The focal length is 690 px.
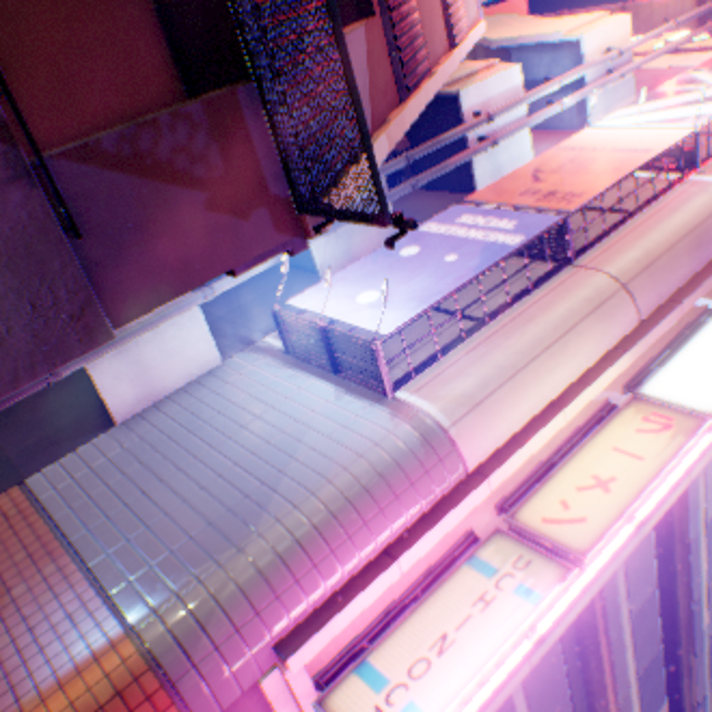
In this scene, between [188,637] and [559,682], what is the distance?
26.2ft

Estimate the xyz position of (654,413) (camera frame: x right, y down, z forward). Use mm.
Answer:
(4807, 903, 10847)

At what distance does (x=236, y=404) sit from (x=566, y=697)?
832cm

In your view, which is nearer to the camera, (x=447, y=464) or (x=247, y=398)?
(x=447, y=464)

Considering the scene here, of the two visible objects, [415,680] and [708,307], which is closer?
[415,680]

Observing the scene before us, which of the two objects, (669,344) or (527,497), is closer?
(527,497)

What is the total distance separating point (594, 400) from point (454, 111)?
7.98 meters

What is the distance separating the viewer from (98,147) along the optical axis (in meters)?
4.90

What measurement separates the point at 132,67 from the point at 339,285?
20.1 ft

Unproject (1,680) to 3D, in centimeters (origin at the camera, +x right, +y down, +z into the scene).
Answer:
(-373, 342, 758)

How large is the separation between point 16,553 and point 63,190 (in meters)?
6.41

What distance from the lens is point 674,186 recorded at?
13.9 metres

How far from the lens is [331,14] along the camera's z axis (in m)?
4.35

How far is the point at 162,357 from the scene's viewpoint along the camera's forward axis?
38.9 feet

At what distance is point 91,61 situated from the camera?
5.85m

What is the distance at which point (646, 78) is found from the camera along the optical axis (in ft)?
72.2

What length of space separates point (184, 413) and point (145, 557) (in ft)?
10.4

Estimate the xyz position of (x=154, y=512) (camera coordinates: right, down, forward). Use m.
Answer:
(-2.65, 2.06, 9.35)

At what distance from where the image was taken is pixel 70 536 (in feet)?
30.9

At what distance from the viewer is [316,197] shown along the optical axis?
5632 millimetres

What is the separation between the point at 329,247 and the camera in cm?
1342

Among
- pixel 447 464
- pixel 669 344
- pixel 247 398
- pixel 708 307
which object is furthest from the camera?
pixel 708 307

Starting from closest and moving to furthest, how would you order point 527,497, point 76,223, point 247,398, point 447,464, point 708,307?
point 76,223
point 447,464
point 527,497
point 247,398
point 708,307
